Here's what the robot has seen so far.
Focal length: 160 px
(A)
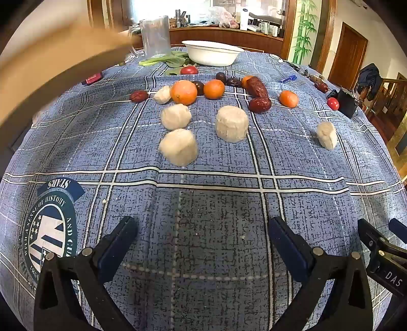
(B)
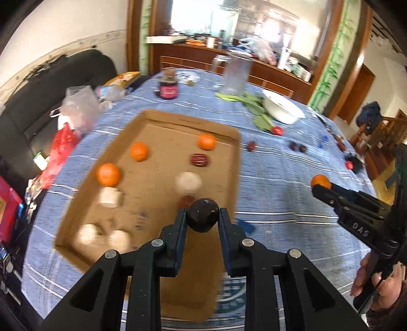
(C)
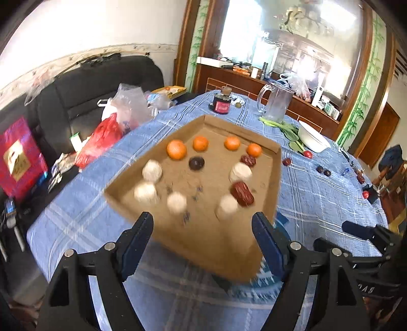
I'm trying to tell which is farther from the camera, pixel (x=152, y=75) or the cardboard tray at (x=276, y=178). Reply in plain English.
Between the cardboard tray at (x=276, y=178) and pixel (x=152, y=75), the one that lies farther from the camera is pixel (x=152, y=75).

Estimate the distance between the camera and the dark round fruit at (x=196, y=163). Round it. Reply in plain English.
The distance from the camera to the dark round fruit at (x=196, y=163) comes out to 0.26 metres.

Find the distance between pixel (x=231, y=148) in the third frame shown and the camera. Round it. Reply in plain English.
As far as I can tell, pixel (x=231, y=148) in the third frame shown is 0.33 metres from the camera.

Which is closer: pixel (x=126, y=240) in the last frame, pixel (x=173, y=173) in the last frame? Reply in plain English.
Between pixel (x=173, y=173) in the last frame and pixel (x=126, y=240) in the last frame, the nearer to the camera turns out to be pixel (x=126, y=240) in the last frame.

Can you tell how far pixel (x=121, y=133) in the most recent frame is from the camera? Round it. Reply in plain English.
Along the camera's viewing axis, pixel (x=121, y=133) in the most recent frame is 0.67 metres out.

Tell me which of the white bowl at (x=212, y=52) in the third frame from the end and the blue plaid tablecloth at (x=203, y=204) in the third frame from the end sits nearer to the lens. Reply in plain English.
Out of the white bowl at (x=212, y=52) in the third frame from the end and the blue plaid tablecloth at (x=203, y=204) in the third frame from the end, closest to the camera is the blue plaid tablecloth.

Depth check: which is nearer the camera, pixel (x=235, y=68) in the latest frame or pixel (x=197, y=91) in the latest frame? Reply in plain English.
Depth-wise, of pixel (x=235, y=68) in the latest frame and pixel (x=197, y=91) in the latest frame, the nearer is pixel (x=235, y=68) in the latest frame.

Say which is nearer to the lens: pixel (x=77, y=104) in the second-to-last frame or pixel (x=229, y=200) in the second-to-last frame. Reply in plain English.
Depth-wise, of pixel (x=77, y=104) in the second-to-last frame and pixel (x=229, y=200) in the second-to-last frame, the nearer is pixel (x=229, y=200) in the second-to-last frame.

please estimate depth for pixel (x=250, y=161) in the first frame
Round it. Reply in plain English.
As far as I can tell, pixel (x=250, y=161) in the first frame is 0.15 metres from the camera.

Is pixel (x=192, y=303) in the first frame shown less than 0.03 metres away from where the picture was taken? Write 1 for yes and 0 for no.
0

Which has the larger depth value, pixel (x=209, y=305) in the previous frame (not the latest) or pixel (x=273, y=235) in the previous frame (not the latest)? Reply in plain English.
As for pixel (x=209, y=305) in the previous frame (not the latest) and pixel (x=273, y=235) in the previous frame (not the latest), the farther away is pixel (x=273, y=235) in the previous frame (not the latest).

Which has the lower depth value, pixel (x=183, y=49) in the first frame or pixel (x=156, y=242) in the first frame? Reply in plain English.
For pixel (x=183, y=49) in the first frame versus pixel (x=156, y=242) in the first frame, closer to the camera is pixel (x=156, y=242) in the first frame.

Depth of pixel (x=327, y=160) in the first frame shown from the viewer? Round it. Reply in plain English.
Pixel (x=327, y=160) in the first frame shown lies at roughly 0.15 metres from the camera.

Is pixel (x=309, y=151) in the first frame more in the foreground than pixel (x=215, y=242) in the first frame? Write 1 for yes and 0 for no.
0

